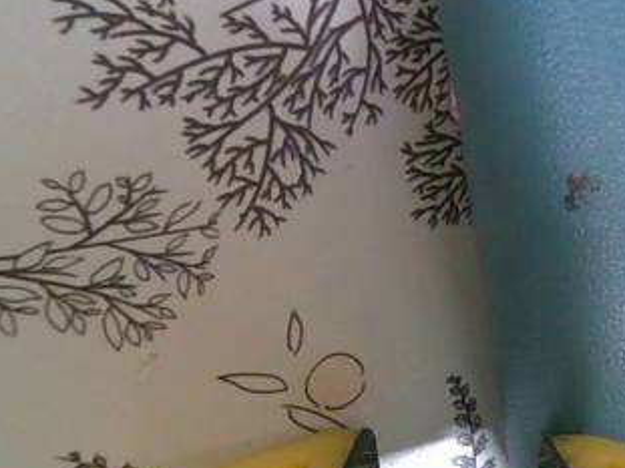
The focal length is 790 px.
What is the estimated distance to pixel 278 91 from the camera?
8.1 cm

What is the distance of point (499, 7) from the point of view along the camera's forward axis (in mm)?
68

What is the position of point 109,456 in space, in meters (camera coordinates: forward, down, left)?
(0.086, 0.023, 0.020)

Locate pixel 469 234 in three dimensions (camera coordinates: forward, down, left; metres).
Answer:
(0.093, 0.000, -0.019)

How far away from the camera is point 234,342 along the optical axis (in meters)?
0.087

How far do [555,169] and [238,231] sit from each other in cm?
3.3

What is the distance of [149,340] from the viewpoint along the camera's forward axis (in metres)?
0.084

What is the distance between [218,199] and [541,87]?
1.35 inches

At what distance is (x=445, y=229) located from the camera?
9.2cm

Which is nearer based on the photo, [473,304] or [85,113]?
[85,113]

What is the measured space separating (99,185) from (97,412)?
0.077 feet

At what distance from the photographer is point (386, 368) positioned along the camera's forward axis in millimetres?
95

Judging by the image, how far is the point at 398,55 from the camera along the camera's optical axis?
0.084 m

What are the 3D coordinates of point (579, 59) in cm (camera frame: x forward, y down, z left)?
(6.9, -1.6, -2.5)

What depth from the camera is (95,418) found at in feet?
0.277

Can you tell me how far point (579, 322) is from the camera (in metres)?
0.080

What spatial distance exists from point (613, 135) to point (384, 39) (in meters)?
0.026

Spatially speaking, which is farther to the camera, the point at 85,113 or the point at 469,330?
the point at 469,330

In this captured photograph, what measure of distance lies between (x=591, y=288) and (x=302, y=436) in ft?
0.123
